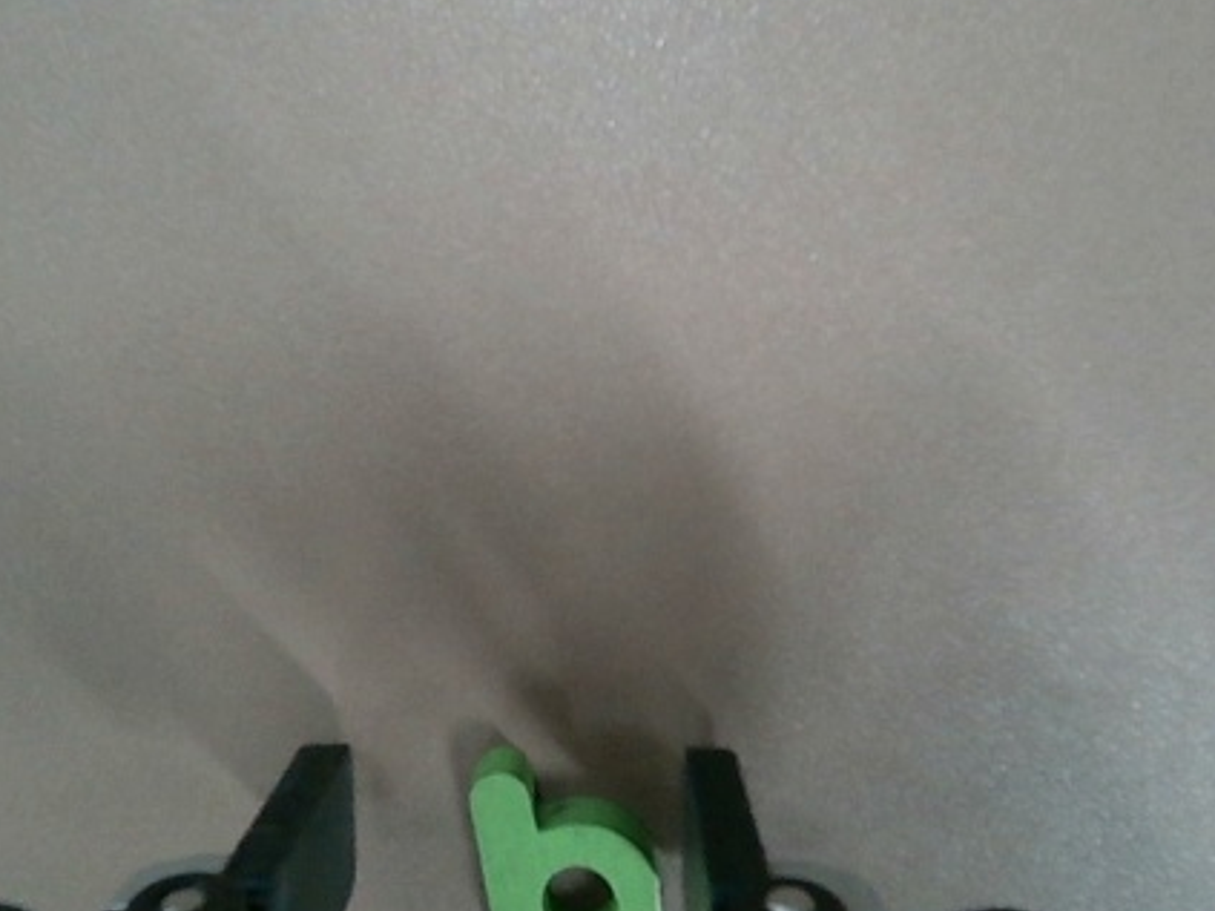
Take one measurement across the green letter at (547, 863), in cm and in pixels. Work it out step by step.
True span ≈ 2.4 cm
Edge pixels: (483, 876), (649, 843)
Apparent span = √((649 - 483)² + (876 - 843)²) = 169 px
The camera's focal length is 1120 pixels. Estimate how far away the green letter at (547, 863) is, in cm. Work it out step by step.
Depth = focal length · true span / apparent span = 1120 · 2.4 / 169 = 15.9 cm
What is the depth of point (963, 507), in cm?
15.1
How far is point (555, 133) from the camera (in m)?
0.145
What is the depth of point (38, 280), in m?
0.152
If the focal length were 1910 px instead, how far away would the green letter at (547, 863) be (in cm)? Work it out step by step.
Depth = focal length · true span / apparent span = 1910 · 2.4 / 169 = 27.1 cm
